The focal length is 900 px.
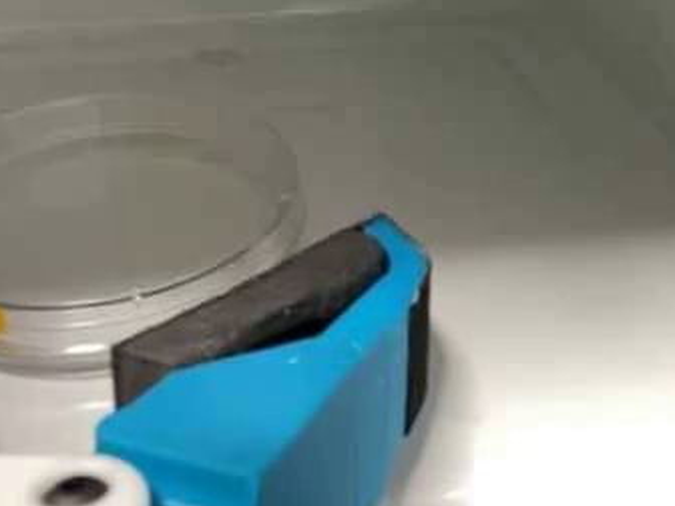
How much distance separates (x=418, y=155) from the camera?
0.759 ft

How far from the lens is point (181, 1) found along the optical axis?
281 mm

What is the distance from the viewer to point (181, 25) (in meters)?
0.283

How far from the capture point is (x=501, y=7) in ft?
0.966

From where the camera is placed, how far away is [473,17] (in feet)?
0.954

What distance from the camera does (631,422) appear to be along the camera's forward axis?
164mm
